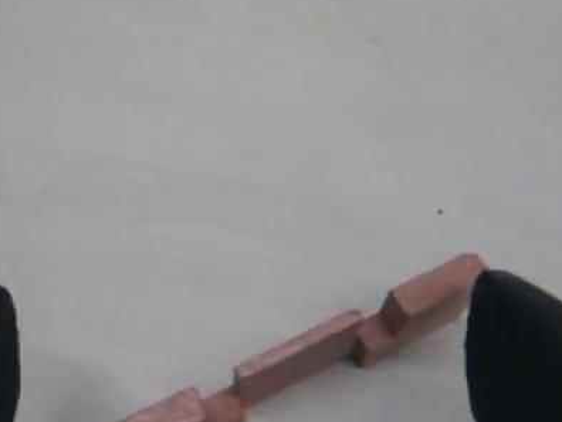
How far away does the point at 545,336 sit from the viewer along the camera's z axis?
9.8 centimetres

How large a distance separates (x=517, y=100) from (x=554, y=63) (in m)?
0.018

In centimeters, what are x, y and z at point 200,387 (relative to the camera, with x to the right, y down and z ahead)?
(-1.7, 3.7, 15.1)

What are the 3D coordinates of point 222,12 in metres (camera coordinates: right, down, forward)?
(-0.018, -0.060, 0.208)

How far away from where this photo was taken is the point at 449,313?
149 millimetres

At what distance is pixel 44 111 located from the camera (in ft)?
0.618

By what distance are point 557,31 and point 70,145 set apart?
140 millimetres

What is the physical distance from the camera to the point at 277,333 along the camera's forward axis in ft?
0.515

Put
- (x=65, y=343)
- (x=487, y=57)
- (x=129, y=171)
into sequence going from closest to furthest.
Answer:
1. (x=65, y=343)
2. (x=129, y=171)
3. (x=487, y=57)

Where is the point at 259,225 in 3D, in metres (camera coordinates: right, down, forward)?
(-0.005, 0.003, 0.171)

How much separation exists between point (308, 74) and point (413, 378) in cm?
8.7

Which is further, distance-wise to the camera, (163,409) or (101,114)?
(101,114)

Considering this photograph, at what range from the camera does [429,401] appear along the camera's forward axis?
0.150 meters

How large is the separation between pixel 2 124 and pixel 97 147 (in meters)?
0.029

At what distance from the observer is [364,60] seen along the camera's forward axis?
198 millimetres

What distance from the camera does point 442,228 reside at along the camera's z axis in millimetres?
171

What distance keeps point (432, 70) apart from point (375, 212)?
0.050m

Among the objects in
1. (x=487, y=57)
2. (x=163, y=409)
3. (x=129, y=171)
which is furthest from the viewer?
(x=487, y=57)

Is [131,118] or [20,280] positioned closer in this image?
[20,280]

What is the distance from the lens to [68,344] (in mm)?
155

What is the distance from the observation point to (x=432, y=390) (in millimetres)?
152

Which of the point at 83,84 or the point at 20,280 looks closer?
the point at 20,280

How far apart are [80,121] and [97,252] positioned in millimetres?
41
